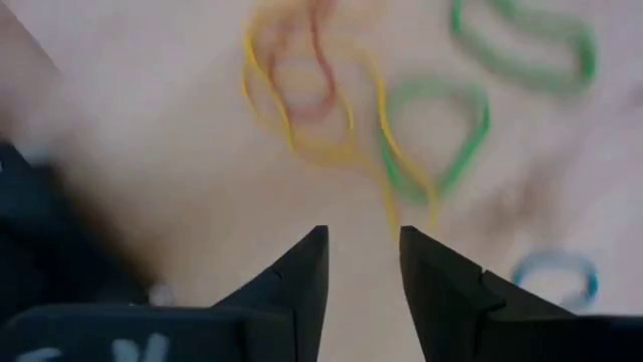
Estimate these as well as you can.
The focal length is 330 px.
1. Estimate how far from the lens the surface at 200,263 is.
Maybe 7.3 in.
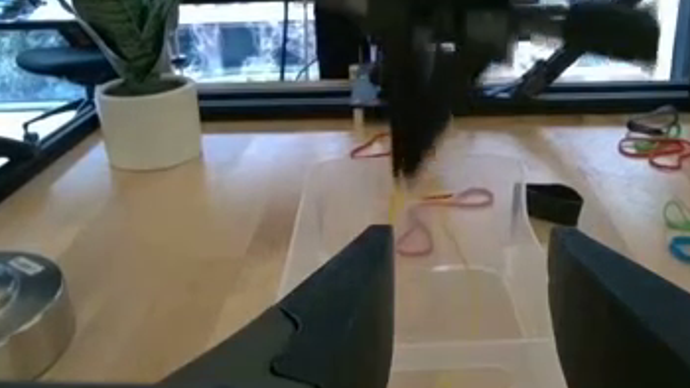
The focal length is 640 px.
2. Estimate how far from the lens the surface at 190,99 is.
Maybe 25.7 in.
